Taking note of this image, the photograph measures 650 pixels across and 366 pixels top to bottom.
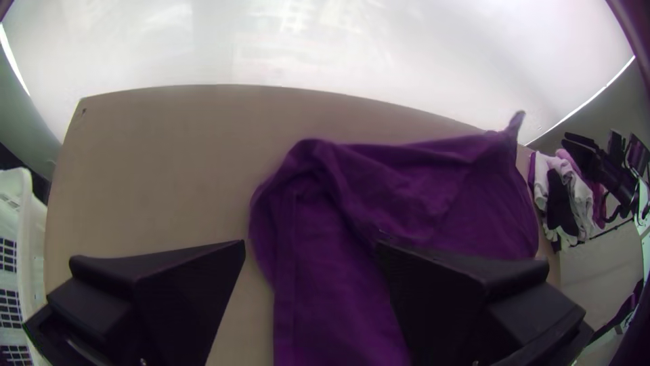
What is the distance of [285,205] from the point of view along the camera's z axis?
0.727ft

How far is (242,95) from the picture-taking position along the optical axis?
0.875ft

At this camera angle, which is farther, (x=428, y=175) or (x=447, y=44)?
(x=447, y=44)

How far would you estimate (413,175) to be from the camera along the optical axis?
0.913ft

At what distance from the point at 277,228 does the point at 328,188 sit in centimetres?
6.4

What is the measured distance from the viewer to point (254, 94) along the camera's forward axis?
272 mm

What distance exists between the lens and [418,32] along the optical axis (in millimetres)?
378

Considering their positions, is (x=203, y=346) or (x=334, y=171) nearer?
(x=203, y=346)

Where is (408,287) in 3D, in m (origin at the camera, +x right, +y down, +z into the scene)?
(0.038, 0.038, 0.078)

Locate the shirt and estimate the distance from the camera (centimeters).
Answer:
[419, 184], 27.6 centimeters

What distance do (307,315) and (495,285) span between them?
0.183 metres

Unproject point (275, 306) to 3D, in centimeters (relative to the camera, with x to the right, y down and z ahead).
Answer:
(-2.9, 10.6, 18.9)

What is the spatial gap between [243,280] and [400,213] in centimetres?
17.4

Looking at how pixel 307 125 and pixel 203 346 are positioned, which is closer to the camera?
pixel 203 346

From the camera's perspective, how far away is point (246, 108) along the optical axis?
10.28 inches

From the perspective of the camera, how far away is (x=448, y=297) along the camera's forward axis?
55 mm

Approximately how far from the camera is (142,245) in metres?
0.180

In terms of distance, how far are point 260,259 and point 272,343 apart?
0.276 ft
